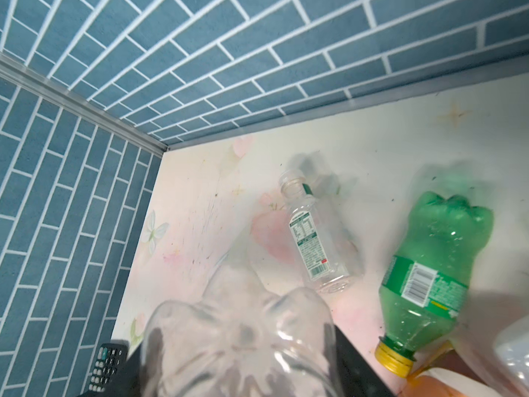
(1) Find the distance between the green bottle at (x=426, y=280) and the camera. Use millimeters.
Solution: From the lens, the green bottle at (x=426, y=280) is about 219 millimeters away.
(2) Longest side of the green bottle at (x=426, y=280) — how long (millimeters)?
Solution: Tip to tip, the green bottle at (x=426, y=280) measures about 164 millimeters.
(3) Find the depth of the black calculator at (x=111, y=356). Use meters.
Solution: In this image, the depth of the black calculator at (x=111, y=356) is roughly 0.577 meters.
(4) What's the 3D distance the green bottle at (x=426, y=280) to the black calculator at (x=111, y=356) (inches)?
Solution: The vector from the green bottle at (x=426, y=280) to the black calculator at (x=111, y=356) has a length of 25.4 inches.
